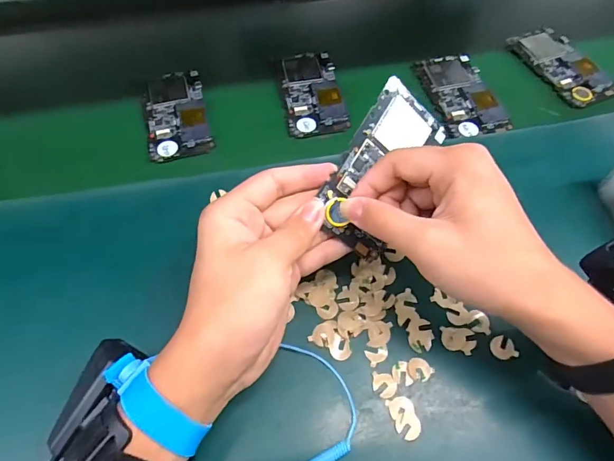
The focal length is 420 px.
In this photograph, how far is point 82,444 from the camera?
21.8 centimetres

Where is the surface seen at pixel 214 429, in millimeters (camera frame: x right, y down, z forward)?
(-65, 139, 291)

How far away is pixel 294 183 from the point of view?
0.28 metres

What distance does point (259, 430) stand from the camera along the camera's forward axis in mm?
294

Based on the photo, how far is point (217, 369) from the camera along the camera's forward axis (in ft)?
0.74

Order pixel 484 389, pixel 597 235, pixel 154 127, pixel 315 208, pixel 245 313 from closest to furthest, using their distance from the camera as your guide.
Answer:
pixel 245 313 < pixel 315 208 < pixel 484 389 < pixel 597 235 < pixel 154 127

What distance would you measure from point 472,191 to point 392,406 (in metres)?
0.17

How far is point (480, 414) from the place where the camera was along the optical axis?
29.9cm

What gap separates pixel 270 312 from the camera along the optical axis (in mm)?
233

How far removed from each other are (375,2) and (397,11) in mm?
56

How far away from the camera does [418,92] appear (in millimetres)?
469

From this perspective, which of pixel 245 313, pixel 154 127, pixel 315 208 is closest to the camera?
pixel 245 313

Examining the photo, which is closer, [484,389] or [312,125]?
[484,389]

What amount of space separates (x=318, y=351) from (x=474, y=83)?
1.112ft

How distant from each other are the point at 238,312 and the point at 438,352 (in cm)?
17.4

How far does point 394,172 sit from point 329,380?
0.523 feet

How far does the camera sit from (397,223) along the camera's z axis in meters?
0.25

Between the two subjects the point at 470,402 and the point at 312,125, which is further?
the point at 312,125

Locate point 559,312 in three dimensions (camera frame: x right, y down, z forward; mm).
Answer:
(134, 44, 220)

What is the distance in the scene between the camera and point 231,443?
11.49 inches

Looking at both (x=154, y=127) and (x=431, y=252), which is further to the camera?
(x=154, y=127)

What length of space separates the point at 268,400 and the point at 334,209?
146mm

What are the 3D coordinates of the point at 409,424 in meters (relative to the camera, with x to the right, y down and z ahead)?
(0.073, 0.137, 0.294)
